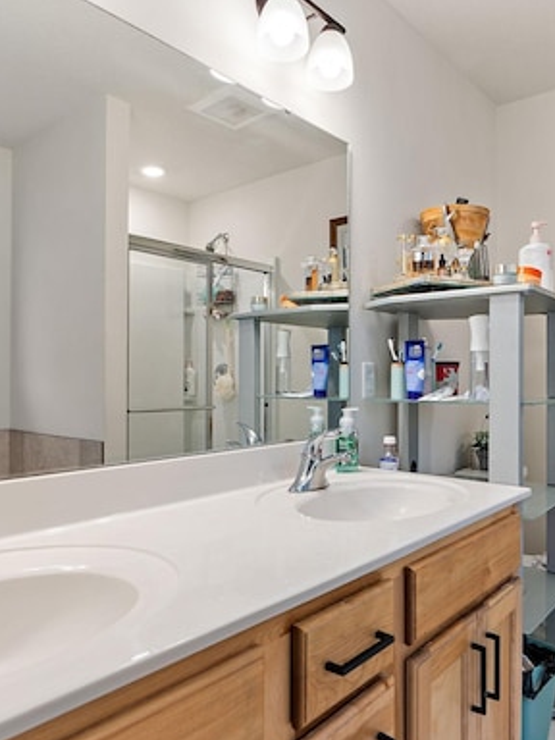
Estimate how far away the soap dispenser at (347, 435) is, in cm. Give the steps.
Edges: (348, 406), (348, 472)
Actual span ≈ 18.1 cm
Span in pixels = 472 - 406 = 66 px
Focal length ≈ 580 px
Depth = focal length · actual span / span in pixels = 580 · 18.1 / 66 = 159.1 cm
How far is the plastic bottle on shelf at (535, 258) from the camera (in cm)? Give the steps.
Edges: (539, 221), (543, 287)
Actual span ≈ 21.0 cm
Span in pixels = √((543 - 539)² + (287 - 221)²) = 66 px
Depth = focal length · actual span / span in pixels = 580 · 21.0 / 66 = 184.5 cm
